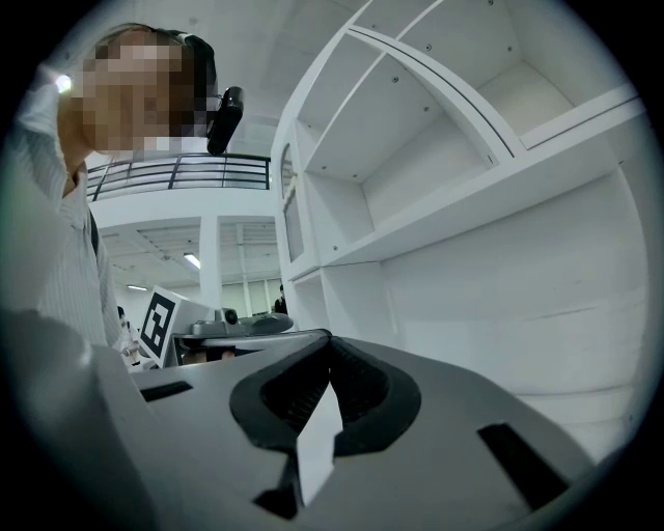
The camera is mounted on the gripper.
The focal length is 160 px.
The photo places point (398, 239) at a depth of 26.1 centimeters.
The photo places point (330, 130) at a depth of 32.2 centimeters.
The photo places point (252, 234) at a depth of 272.3 centimeters.
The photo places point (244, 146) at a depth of 252.5 centimeters.
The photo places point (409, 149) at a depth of 38.0 centimeters.
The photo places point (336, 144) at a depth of 37.2 centimeters.
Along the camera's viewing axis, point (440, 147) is 30.4 centimeters out.
